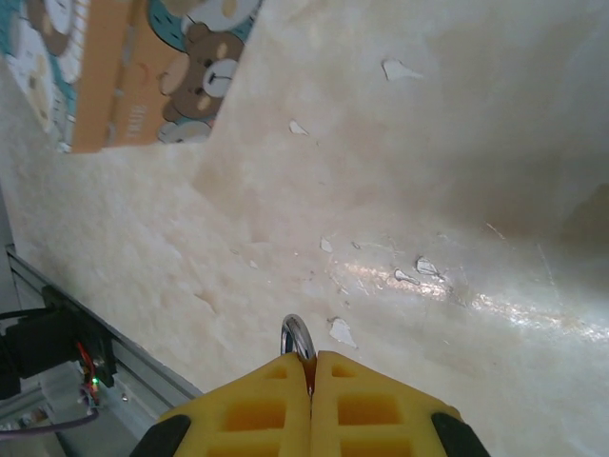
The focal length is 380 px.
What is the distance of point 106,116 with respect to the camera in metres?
0.157

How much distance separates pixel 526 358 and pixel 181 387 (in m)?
0.270

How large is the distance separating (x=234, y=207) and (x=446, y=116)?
12.3 centimetres

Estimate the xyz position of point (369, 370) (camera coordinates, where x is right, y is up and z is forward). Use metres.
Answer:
(0.014, -0.030, 0.080)

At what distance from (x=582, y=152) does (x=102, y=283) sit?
39.8cm

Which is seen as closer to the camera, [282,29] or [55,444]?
[282,29]

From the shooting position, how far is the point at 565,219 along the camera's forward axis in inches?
4.30

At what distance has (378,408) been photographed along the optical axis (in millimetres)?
71

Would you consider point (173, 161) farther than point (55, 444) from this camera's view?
No

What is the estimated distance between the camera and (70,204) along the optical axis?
0.385 meters

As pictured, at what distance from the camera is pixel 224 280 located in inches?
9.13

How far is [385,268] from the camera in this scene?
154 mm

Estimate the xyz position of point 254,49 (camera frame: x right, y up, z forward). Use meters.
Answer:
(-0.023, 0.085, 0.174)

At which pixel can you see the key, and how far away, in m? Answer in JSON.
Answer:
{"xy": [297, 333], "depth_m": 0.097}

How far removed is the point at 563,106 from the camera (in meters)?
0.104

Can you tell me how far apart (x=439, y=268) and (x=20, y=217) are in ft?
2.015

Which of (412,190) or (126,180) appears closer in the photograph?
(412,190)

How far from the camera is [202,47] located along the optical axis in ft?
0.533
